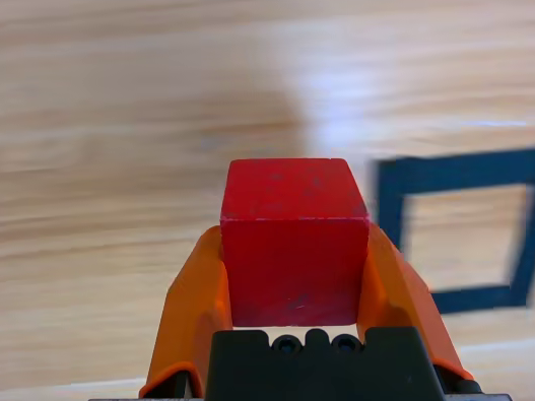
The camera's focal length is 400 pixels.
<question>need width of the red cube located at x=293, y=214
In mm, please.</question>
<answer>40 mm.</answer>
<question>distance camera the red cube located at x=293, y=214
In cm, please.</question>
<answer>11.0 cm.</answer>
